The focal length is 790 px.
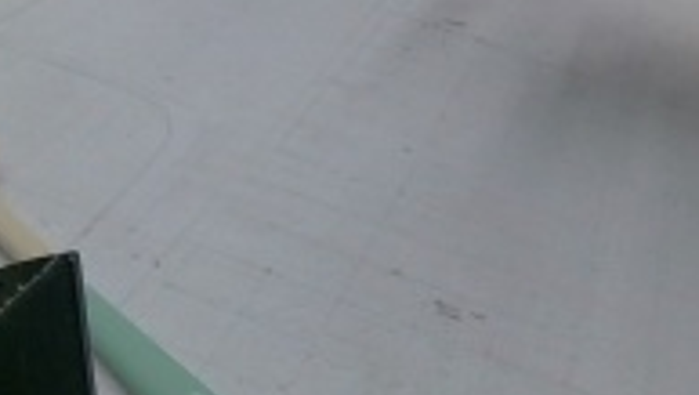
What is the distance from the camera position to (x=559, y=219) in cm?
29.1

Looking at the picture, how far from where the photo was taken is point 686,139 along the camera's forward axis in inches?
13.93

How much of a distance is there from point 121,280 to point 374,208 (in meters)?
0.091

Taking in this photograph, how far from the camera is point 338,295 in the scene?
9.49 inches

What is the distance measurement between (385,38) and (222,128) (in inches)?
4.51

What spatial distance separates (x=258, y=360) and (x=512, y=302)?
0.086 m

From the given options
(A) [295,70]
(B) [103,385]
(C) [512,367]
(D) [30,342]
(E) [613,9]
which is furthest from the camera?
(E) [613,9]

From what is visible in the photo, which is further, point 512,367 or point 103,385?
point 512,367

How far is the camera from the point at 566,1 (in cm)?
45.4

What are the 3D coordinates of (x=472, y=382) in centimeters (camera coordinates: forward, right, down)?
(22.3, 3.6, 5.3)

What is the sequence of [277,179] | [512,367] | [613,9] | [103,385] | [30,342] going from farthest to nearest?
1. [613,9]
2. [277,179]
3. [512,367]
4. [103,385]
5. [30,342]

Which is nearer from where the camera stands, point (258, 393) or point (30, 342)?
point (30, 342)

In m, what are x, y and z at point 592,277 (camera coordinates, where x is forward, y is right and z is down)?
(0.268, 0.084, 0.028)

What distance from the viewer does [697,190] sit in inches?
12.65

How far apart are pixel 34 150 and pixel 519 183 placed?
6.94 inches

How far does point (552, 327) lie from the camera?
245 millimetres

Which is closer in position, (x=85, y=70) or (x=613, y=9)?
(x=85, y=70)

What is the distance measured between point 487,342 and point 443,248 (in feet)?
0.137

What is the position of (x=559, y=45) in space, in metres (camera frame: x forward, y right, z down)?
(0.407, 0.108, -0.078)

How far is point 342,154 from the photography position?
0.299 m

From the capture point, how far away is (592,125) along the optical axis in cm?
34.9

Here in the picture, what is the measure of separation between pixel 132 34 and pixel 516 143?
169 millimetres

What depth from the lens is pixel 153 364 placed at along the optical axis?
202mm
